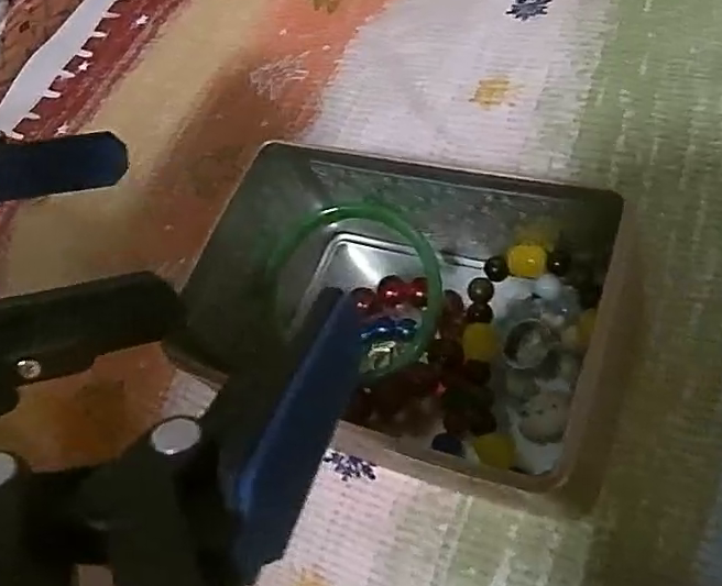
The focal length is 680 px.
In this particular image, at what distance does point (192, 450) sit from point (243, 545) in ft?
0.05

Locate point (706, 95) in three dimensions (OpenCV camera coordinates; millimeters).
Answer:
(149, -84, 257)

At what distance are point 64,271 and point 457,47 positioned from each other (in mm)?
260

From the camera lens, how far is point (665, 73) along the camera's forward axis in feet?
0.88

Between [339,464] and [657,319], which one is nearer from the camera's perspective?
[657,319]

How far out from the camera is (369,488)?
0.25 metres

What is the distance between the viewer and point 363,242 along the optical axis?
0.28 metres

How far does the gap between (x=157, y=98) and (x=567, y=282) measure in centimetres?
29.4

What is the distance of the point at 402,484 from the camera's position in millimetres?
249

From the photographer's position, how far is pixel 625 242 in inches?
7.16

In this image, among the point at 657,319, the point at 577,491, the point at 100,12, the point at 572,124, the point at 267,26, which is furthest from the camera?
the point at 100,12

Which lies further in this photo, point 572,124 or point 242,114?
point 242,114

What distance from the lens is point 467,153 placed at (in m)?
0.30

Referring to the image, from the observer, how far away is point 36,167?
20.3 centimetres

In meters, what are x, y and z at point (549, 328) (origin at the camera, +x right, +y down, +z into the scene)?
(0.066, 0.013, 0.235)

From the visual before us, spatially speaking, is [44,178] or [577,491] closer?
[577,491]

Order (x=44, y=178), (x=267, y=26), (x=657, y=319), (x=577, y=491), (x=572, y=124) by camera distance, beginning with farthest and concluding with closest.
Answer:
(x=267, y=26)
(x=572, y=124)
(x=657, y=319)
(x=44, y=178)
(x=577, y=491)

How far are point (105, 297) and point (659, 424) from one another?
17.8 cm

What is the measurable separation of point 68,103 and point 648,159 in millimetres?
397

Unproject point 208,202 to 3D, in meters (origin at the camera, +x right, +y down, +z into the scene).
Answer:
(-0.080, -0.043, 0.345)

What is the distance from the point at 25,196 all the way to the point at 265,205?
9.5cm

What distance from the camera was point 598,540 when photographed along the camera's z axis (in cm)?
20.8

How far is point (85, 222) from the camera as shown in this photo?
1.264 feet
